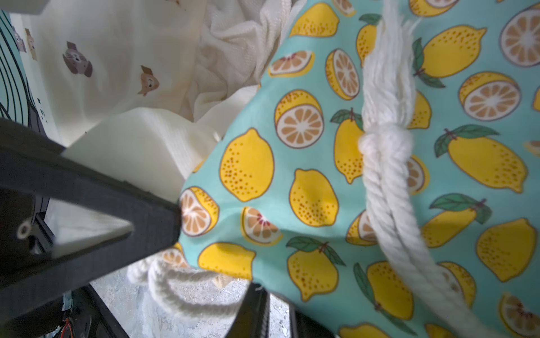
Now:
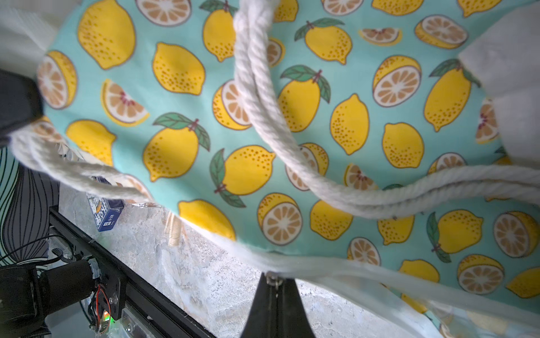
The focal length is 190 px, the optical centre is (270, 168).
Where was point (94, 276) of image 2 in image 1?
[64, 308]
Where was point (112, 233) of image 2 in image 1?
hidden
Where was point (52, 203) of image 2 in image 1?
[39, 210]
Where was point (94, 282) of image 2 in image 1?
[62, 314]
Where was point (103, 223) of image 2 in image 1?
hidden
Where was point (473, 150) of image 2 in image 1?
out of view
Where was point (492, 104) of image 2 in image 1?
out of view
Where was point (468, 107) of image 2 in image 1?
out of view
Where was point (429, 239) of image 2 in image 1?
out of view
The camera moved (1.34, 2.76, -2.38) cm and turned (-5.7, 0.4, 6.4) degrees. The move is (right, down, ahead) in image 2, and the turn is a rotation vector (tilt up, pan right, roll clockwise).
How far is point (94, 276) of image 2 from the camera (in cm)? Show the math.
Match in image 1: (64, 308)
Lens distortion: small, but non-square pixels can throw off triangulation
Depth ≈ 33.7 cm
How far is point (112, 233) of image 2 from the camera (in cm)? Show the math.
Match in image 1: hidden, so can't triangulate
Depth ≈ 34.7 cm
